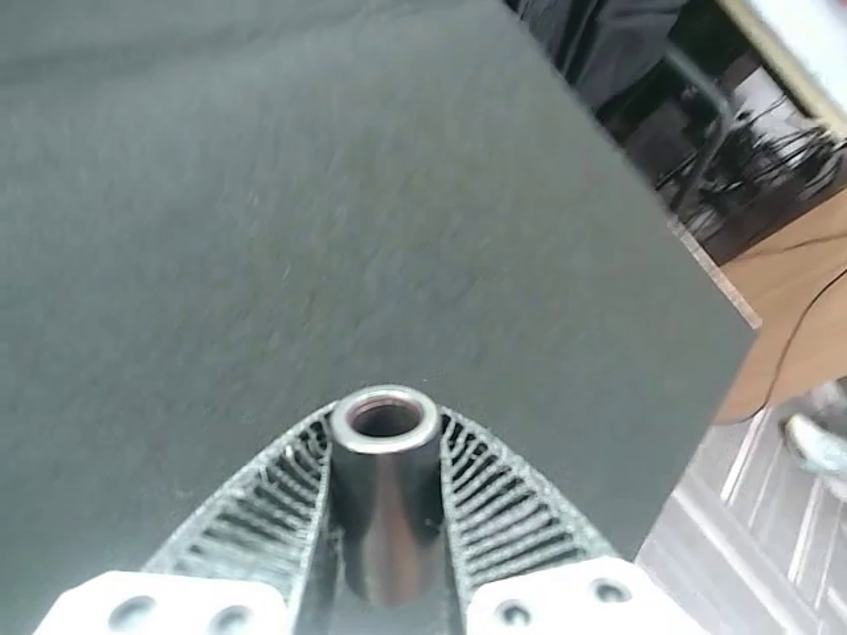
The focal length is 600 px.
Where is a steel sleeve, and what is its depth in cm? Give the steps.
Position in the image: (384, 503)
Endpoints: (382, 385), (392, 606)
Span in the image = sqrt((392 - 382)^2 + (606 - 385)^2) = 221 px
Real span: about 4.3 cm
Depth = focal length * real span / span in the image = 600 * 4.3 / 221 = 11.7 cm
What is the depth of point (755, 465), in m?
1.465
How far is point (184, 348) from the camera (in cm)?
20.9
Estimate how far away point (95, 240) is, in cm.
21.0
